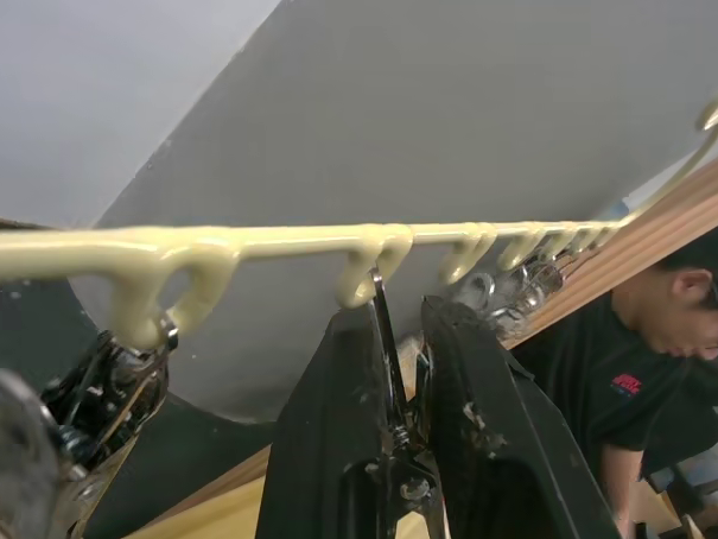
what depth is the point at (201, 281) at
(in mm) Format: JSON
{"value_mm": 69}

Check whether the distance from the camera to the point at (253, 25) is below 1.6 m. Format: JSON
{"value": true}

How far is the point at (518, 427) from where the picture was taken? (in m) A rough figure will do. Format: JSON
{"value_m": 0.06}

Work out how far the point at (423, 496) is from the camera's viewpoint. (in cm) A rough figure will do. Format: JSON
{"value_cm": 8}

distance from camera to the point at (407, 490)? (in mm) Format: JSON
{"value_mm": 79}

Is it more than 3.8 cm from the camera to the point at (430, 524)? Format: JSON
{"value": true}

